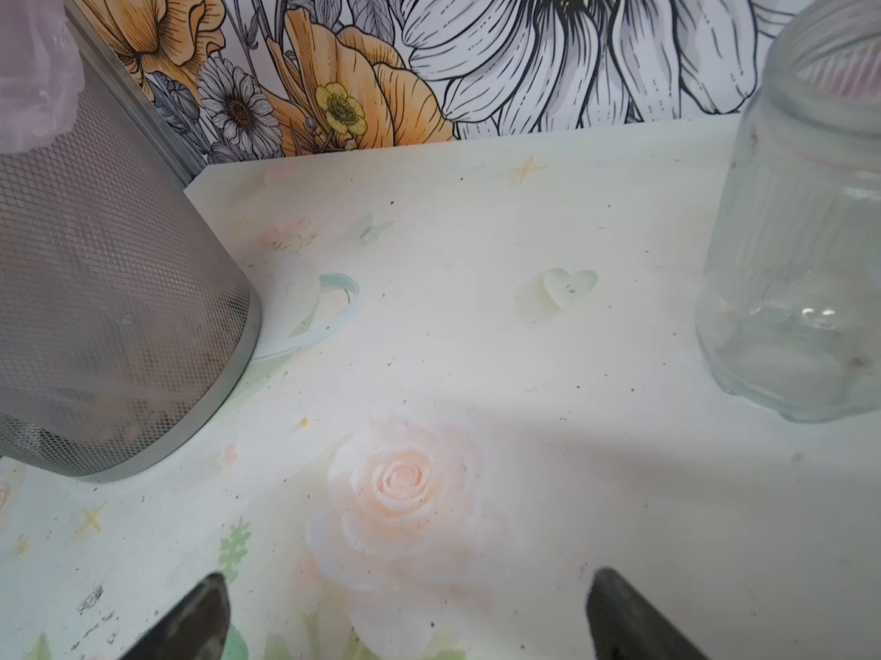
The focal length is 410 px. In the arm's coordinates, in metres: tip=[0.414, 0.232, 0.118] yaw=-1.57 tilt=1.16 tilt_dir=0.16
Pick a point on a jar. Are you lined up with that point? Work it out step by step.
Jar: pixel (850, 295)
Going straight down, the gripper lands at: (500, 641)
Gap right in the picture ≈ 0.129 m
Gap up in the picture ≈ 0.070 m
Picture right, in the arm's axes = (cos(yaw), sin(yaw)) = (cos(-1.57), sin(-1.57)) = (0.001, -1.000)
Picture up, in the arm's axes = (-sin(yaw), cos(yaw)) = (1.000, 0.001)
Move = gap right * picture right + gap up * picture up = 0.129 * (0.001, -1.000) + 0.070 * (1.000, 0.001) = (0.070, -0.129) m
Goal = tip + move = (0.414, 0.232) + (0.070, -0.129) = (0.484, 0.103) m
Length of the move = sqrt(0.070^2 + (-0.129)^2) = 0.147 m
Lined up (within 0.02 m)? 0.147 >= 0.02, so no
